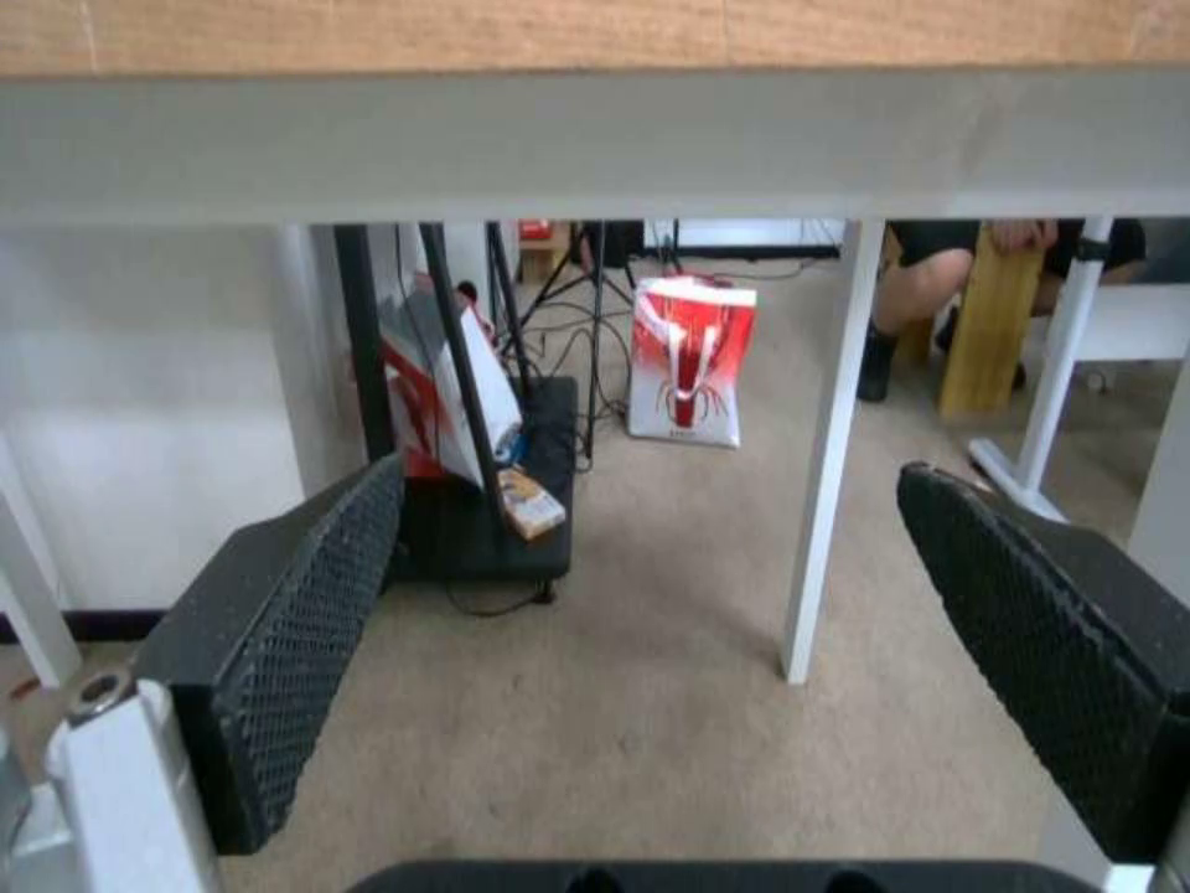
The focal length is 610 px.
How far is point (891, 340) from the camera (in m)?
1.765
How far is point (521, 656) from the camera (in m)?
1.027
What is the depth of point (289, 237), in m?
0.912
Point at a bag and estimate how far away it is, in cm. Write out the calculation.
Location: (692, 324)
Endpoints: (632, 352), (739, 365)
Span in pixels = sqrt((739 - 632)^2 + (365 - 352)^2) = 108 px
Real span: about 26.2 cm
Depth = focal length * real span / span in pixels = 610 * 26.2 / 108 = 148.0 cm
